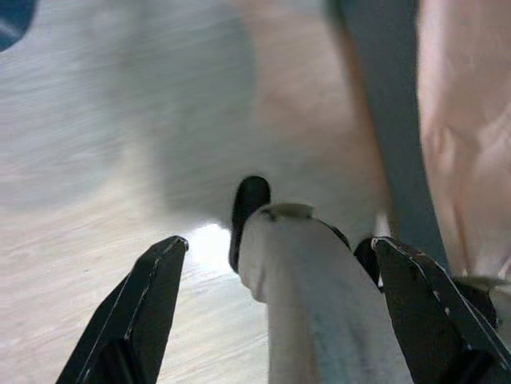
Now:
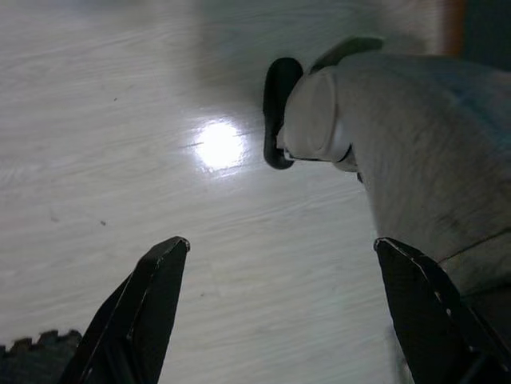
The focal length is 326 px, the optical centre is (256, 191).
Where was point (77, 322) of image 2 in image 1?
out of view
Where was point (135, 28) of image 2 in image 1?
[106, 209]
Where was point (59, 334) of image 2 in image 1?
out of view
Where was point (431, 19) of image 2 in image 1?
[362, 155]
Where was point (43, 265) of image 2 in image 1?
out of view
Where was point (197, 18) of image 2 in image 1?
[157, 192]
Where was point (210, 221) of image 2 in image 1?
[192, 365]
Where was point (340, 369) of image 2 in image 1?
out of view
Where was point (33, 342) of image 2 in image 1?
out of view
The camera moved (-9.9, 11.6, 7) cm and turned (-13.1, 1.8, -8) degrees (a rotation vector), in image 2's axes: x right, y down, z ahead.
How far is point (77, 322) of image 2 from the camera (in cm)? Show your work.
In image 1: out of view, so can't triangulate
Depth ≈ 69.3 cm
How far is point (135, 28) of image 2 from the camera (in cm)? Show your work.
In image 1: (106, 209)
Lens distortion: small
Without the rotation = (106, 209) rotated by (13.1, -1.8, 8) degrees = (94, 111)
Shift in y = 111 - 28 = 83 px
Pixels from centre = 111 - 191 = -80 px
Depth = (focal length * move down - pixels from centre * move ahead) / shift = (326 * 11.6 - (-80) * 7) / 83 = (3781.6 - (-560)) / 83 = 4341.6 / 83 = 52.3 cm
